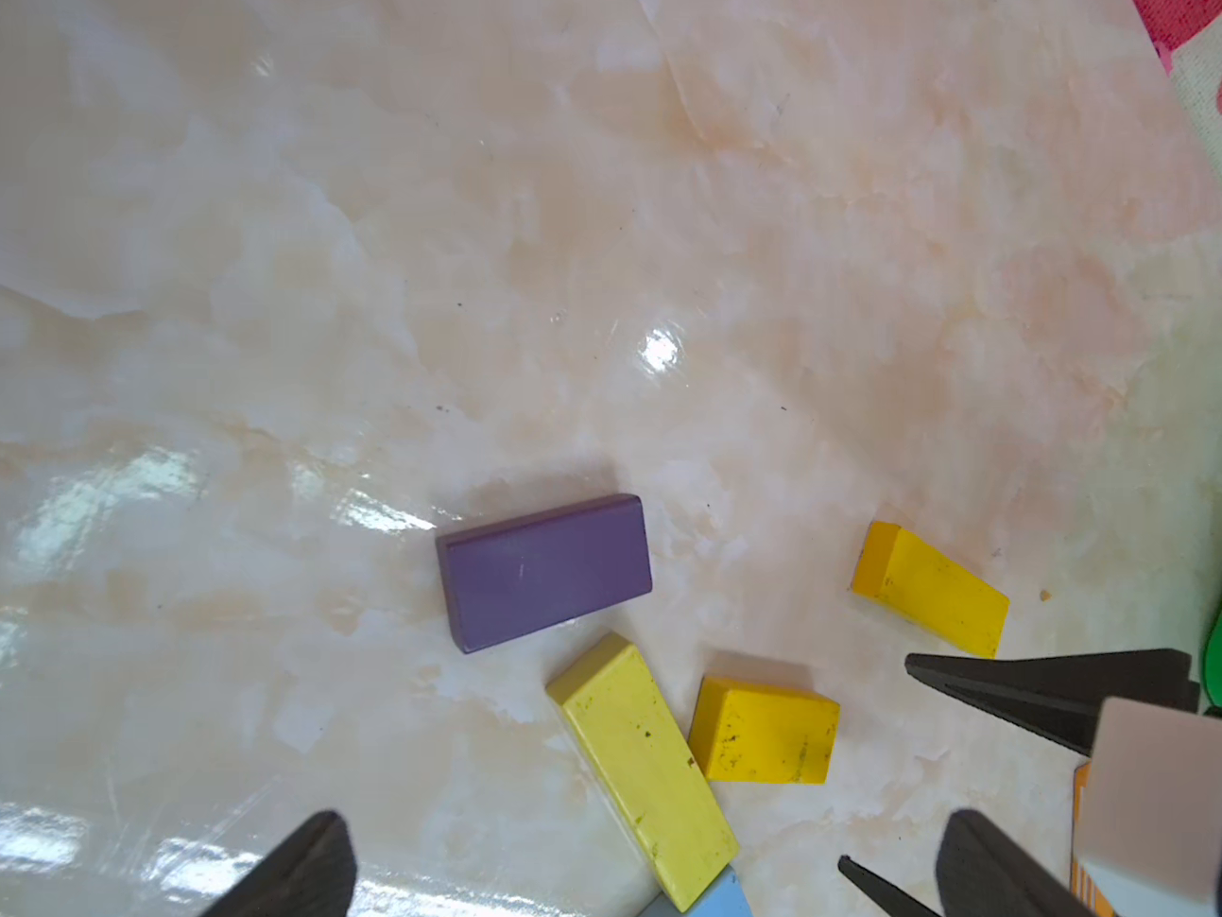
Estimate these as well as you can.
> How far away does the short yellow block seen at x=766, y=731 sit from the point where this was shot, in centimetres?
23.2 centimetres
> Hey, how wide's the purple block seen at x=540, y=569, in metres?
0.030 metres
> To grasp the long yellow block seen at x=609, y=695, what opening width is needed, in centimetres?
2.9 centimetres
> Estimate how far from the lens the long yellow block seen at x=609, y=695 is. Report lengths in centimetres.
19.5 centimetres
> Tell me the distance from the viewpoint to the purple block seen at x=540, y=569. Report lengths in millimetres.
180 millimetres
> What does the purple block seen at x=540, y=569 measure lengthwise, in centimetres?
6.1 centimetres
